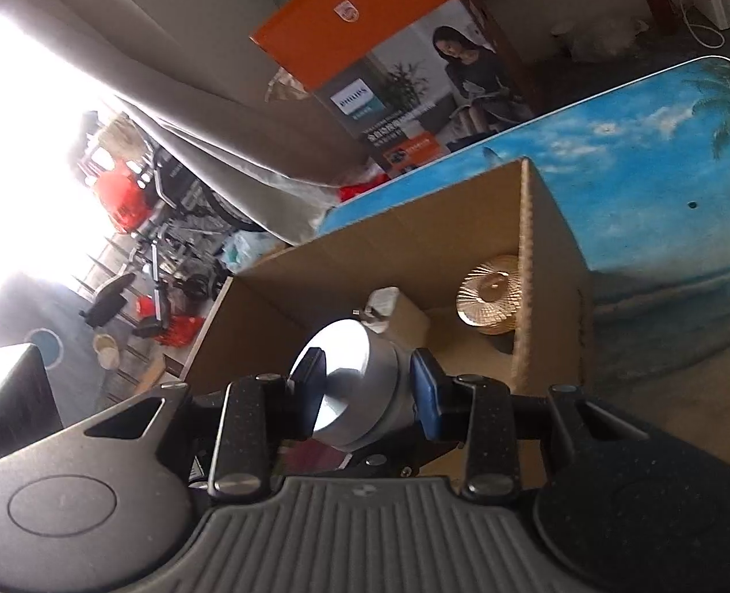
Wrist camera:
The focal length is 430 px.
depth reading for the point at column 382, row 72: 902 mm
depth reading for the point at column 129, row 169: 1817 mm
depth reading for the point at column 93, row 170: 1938 mm
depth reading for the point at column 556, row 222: 233 mm
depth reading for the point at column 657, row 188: 277 mm
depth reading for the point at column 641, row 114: 324 mm
